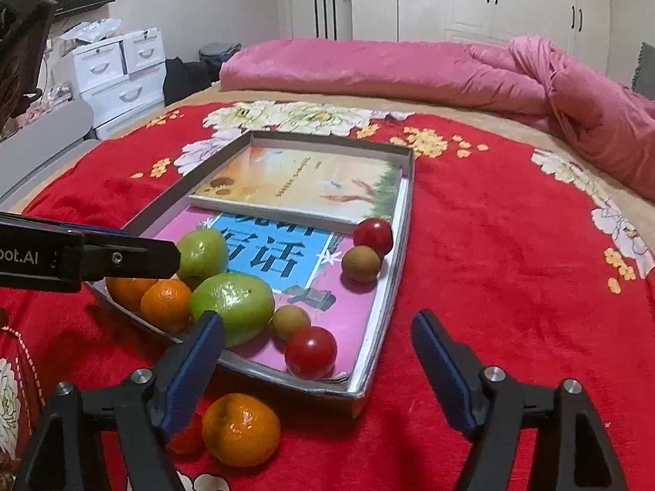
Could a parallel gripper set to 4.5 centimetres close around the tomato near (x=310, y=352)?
yes
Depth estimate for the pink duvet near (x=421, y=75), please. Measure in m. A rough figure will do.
0.61
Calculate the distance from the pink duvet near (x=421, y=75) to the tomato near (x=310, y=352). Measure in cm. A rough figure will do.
68
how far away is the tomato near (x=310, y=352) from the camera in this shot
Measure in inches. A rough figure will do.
6
